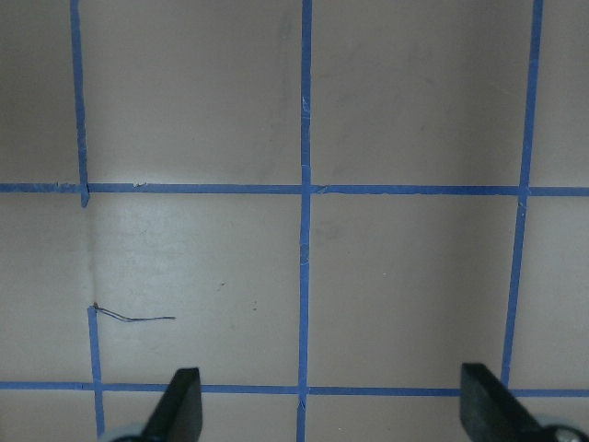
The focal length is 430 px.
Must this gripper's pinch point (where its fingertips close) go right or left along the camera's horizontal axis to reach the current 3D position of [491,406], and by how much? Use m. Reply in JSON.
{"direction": "right", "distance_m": 0.044}

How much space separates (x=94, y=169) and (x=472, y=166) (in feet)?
1.36

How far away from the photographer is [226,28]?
447 millimetres

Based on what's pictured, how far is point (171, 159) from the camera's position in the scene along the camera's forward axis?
47.0cm

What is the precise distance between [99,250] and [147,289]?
70mm

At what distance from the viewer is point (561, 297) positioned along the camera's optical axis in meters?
0.49

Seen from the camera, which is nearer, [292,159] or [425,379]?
[292,159]

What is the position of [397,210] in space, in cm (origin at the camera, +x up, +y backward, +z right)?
(1.2, -47.6, 11.2)

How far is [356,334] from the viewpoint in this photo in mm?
500

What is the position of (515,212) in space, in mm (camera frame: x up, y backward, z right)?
(10, -474, 243)

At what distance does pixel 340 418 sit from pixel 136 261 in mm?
306

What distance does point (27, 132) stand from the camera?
467mm

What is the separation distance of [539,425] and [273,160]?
38.8 cm

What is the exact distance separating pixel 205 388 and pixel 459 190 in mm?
374

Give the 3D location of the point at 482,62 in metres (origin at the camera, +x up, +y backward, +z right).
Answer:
(0.167, -0.450, 0.196)

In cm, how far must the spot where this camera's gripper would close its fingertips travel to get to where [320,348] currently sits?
35.5

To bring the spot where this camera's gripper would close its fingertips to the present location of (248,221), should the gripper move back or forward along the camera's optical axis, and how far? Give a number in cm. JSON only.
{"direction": "forward", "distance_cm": 32.0}

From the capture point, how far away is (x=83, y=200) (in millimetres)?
478

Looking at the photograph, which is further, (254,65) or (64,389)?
(64,389)

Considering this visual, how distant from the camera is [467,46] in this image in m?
0.45

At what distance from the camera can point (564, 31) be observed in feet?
1.46

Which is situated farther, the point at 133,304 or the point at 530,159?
the point at 133,304

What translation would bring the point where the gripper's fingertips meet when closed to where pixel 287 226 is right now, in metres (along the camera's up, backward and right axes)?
(0.052, -0.320, -0.022)

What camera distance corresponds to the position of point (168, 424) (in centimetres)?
11.1

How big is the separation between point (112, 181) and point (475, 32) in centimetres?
42.0
